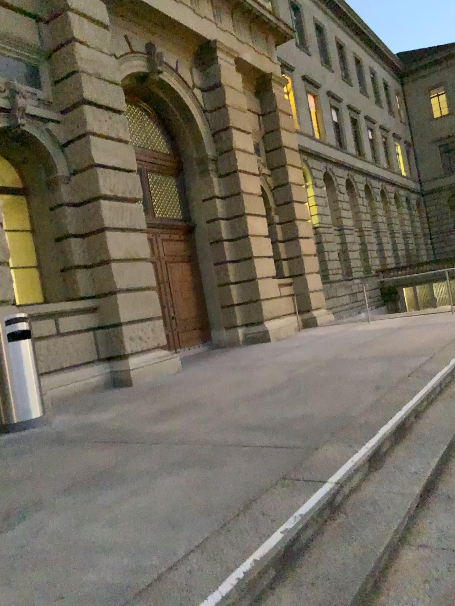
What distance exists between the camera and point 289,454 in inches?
126

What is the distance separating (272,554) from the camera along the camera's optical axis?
205 centimetres

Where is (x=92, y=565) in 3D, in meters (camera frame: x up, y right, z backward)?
(-1.14, -0.57, -2.14)

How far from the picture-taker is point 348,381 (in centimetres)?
491

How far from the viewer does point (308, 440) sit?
11.2 ft

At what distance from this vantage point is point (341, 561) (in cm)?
213

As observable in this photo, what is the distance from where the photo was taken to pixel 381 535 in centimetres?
230

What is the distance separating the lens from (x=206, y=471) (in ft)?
10.3

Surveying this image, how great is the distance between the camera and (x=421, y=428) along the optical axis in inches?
146

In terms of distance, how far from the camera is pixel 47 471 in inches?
145

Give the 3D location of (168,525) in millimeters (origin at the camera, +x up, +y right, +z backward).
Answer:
(-1096, -278, -2412)

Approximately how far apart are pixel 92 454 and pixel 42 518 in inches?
47.2

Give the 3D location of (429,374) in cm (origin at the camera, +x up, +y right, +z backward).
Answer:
(-73, 191, -475)

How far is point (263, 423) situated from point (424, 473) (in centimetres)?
139
